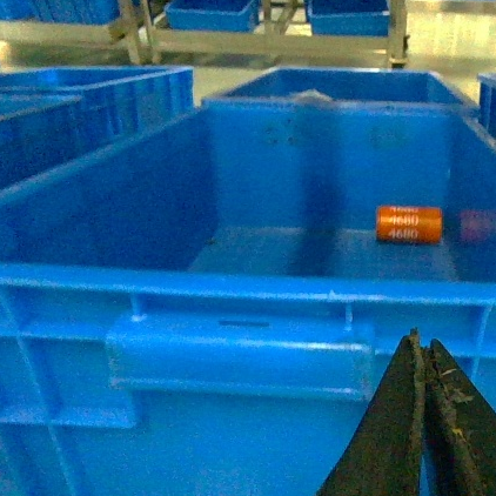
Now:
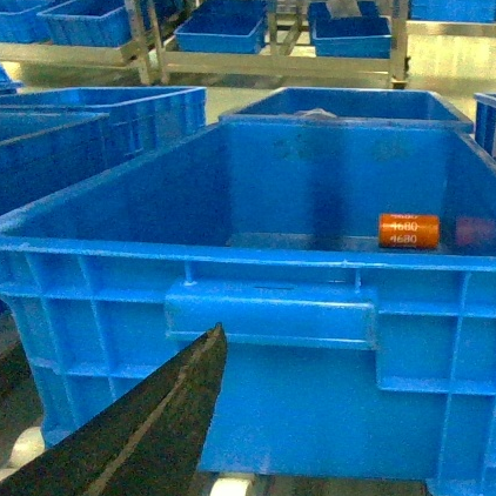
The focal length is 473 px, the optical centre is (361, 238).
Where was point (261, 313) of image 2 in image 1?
[227, 356]
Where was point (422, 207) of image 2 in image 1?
[424, 198]
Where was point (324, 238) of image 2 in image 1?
[318, 232]
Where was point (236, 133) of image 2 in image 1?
[220, 119]
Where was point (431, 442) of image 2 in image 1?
hidden
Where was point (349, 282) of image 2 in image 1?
[338, 316]
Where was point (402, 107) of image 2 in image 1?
[402, 89]
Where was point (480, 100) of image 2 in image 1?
[483, 81]
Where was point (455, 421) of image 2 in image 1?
hidden
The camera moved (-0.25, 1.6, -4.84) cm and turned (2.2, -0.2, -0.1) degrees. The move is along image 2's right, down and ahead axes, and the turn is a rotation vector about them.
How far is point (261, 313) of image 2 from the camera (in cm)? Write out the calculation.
In image 1: (227, 356)
Lens distortion: small
Corrected for the turn = (227, 356) rotated by (-2.2, 0.2, 0.1) degrees = (227, 375)
Parallax in y = 375 - 313 = 62 px
Pixels from centre = 375 - 238 = 137 px
Depth = (focal length * move down - pixels from centre * move ahead) / parallax = (473 * 1.6 - 137 * (-4.84)) / 62 = (756.8 - (-663.08)) / 62 = 1419.88 / 62 = 22.9 cm
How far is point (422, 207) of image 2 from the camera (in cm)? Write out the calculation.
In image 1: (424, 198)
Lens distortion: small
Corrected for the turn = (424, 198) rotated by (-2.2, 0.2, 0.1) degrees = (426, 216)
Parallax in y = 216 - 207 = 9 px, too small to triangulate
Depth by eye ~ 64.0 cm
